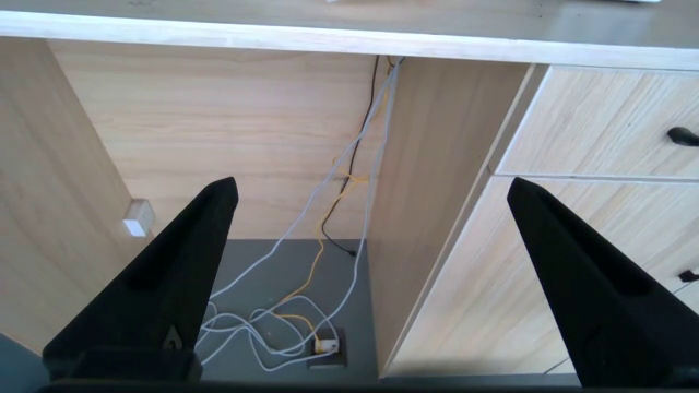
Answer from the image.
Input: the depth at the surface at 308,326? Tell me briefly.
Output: Along the camera's viewing axis, the surface at 308,326 is 108.4 cm out.
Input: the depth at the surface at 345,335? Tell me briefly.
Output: Along the camera's viewing axis, the surface at 345,335 is 107.8 cm out.
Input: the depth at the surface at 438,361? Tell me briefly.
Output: Along the camera's viewing axis, the surface at 438,361 is 85.7 cm out.
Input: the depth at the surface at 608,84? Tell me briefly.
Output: Along the camera's viewing axis, the surface at 608,84 is 30.9 cm out.
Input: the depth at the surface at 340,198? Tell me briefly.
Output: Along the camera's viewing axis, the surface at 340,198 is 111.8 cm out.
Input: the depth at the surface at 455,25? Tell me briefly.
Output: Along the camera's viewing axis, the surface at 455,25 is 28.3 cm out.
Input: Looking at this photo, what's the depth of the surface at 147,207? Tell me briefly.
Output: Measured from the camera, the surface at 147,207 is 109.2 cm away.
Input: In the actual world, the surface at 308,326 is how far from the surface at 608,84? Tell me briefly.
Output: The distance separating the surface at 308,326 and the surface at 608,84 is roughly 96.8 cm.
